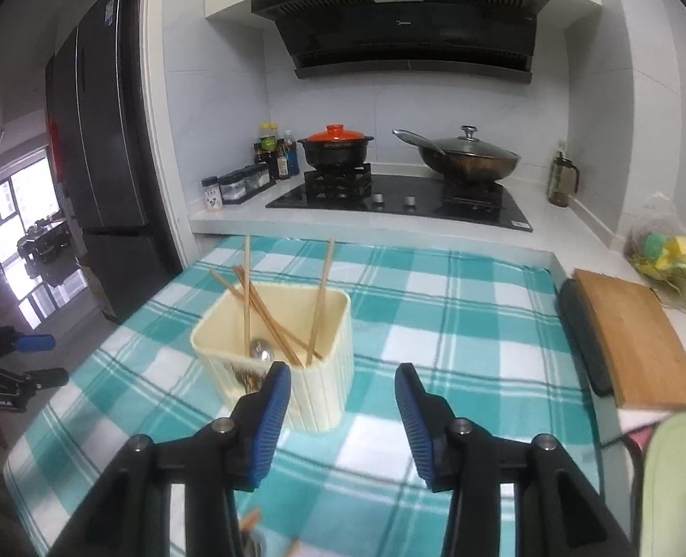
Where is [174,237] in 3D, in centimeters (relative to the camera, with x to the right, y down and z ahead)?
(-53.3, -13.3, 82.0)

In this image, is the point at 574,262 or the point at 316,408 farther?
the point at 574,262

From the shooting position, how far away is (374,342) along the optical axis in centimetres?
43.5

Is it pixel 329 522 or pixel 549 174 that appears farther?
pixel 549 174

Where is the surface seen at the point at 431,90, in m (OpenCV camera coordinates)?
(0.332, -0.712, 0.910)

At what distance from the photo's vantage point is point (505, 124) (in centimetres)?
87.7

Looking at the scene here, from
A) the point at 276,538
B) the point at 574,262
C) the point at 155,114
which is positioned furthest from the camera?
the point at 155,114

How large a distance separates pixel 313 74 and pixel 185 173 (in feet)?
2.036

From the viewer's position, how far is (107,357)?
0.410m

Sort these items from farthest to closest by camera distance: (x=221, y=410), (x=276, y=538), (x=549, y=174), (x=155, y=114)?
(x=549, y=174) > (x=155, y=114) > (x=221, y=410) > (x=276, y=538)

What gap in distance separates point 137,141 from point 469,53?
3.594 ft

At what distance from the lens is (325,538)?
0.201 m

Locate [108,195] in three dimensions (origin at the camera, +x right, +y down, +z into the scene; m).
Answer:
(-0.933, -0.343, 0.870)

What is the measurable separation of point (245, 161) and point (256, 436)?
1172 mm

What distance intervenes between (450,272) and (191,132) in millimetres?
863

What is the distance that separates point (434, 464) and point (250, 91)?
4.245 ft

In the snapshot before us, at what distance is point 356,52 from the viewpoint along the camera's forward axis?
2.700 feet

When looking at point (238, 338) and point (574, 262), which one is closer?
point (238, 338)

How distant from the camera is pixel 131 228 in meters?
0.905

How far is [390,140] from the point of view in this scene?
1075mm

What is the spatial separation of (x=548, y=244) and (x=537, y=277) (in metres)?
0.096

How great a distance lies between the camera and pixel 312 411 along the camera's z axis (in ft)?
0.922

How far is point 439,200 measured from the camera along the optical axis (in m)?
0.803
